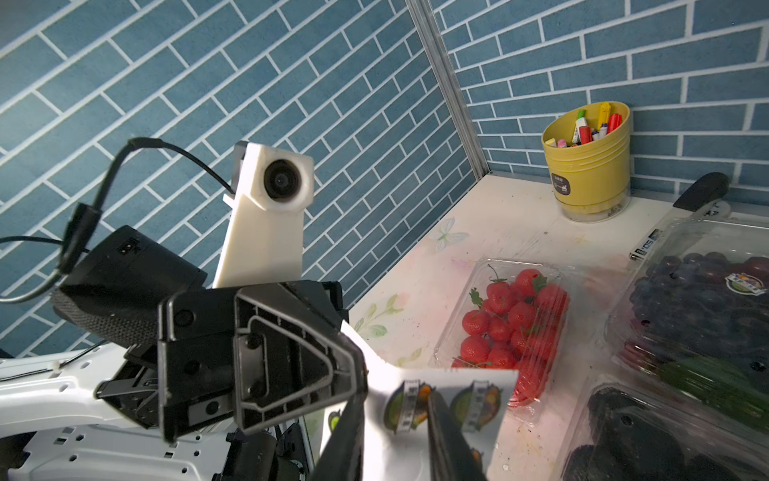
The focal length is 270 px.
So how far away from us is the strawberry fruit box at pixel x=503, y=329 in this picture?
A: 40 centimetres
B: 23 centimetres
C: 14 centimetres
A

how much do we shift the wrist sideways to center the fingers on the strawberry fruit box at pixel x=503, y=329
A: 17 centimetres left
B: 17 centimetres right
B

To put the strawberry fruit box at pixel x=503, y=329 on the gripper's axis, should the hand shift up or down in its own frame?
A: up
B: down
B

